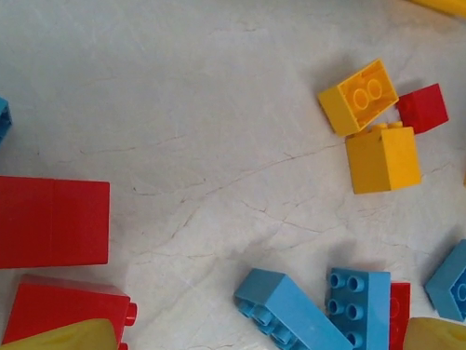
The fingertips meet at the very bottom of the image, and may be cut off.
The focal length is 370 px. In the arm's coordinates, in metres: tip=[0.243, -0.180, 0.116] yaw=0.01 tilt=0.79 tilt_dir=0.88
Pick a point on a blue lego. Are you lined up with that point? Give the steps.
Blue lego: at (268, 297)
Where the gripper would land if it went straight down: (146, 295)
Offset right in the picture ≈ 0.050 m
Offset up in the picture ≈ -0.001 m
Picture right, in the arm's axes = (cos(yaw), sin(yaw)) = (cos(0.01), sin(0.01)) = (1.000, 0.010)
Picture up, in the arm's axes = (-sin(yaw), cos(yaw)) = (-0.010, 1.000)
Move = offset right * picture right + offset up * picture up = 0.050 * (1.000, 0.010) + (-0.001) * (-0.010, 1.000) = (0.050, -0.001) m
Target = tip + move = (0.243, -0.180) + (0.050, -0.001) = (0.293, -0.181) m
Length of the move = sqrt(0.050^2 + (-0.001)^2) = 0.050 m
Lined up (within 0.02 m)? 0.050 >= 0.02, so no
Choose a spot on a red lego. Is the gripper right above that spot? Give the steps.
Red lego: at (45, 222)
Where the gripper would land if it went straight down: (146, 295)
Offset right in the picture ≈ -0.046 m
Offset up in the picture ≈ 0.032 m
Picture right, in the arm's axes = (cos(yaw), sin(yaw)) = (cos(0.01), sin(0.01)) = (1.000, 0.010)
Picture up, in the arm's axes = (-sin(yaw), cos(yaw)) = (-0.010, 1.000)
Move = offset right * picture right + offset up * picture up = -0.046 * (1.000, 0.010) + 0.032 * (-0.010, 1.000) = (-0.046, 0.032) m
Target = tip + move = (0.243, -0.180) + (-0.046, 0.032) = (0.197, -0.148) m
Length of the move = sqrt((-0.046)^2 + 0.032^2) = 0.056 m
Lined up (within 0.02 m)? 0.056 >= 0.02, so no
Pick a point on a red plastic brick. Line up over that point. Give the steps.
Red plastic brick: at (421, 108)
Where the gripper would land if it went straight down: (146, 295)
Offset right in the picture ≈ 0.195 m
Offset up in the picture ≈ 0.124 m
Picture right, in the arm's axes = (cos(yaw), sin(yaw)) = (cos(0.01), sin(0.01)) = (1.000, 0.010)
Picture up, in the arm's axes = (-sin(yaw), cos(yaw)) = (-0.010, 1.000)
Move = offset right * picture right + offset up * picture up = 0.195 * (1.000, 0.010) + 0.124 * (-0.010, 1.000) = (0.194, 0.126) m
Target = tip + move = (0.243, -0.180) + (0.194, 0.126) = (0.437, -0.054) m
Length of the move = sqrt(0.194^2 + 0.126^2) = 0.231 m
Already lined up (within 0.02 m)? 0.231 >= 0.02, so no
